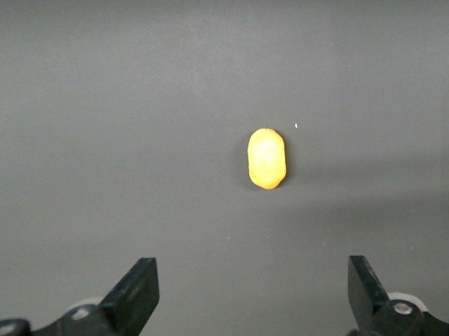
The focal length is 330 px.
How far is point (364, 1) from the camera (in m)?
0.491
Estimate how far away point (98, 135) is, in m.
0.534
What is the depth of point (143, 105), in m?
0.524
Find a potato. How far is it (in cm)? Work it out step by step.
Location: (267, 159)
Edges: (265, 128), (268, 189)
Size in the image = √((268 − 265)² + (189 − 128)²) = 61 px
True size ≈ 9.2 cm
Distance = focal length × true size / size in the image = 330 × 9.2 / 61 = 49.8 cm
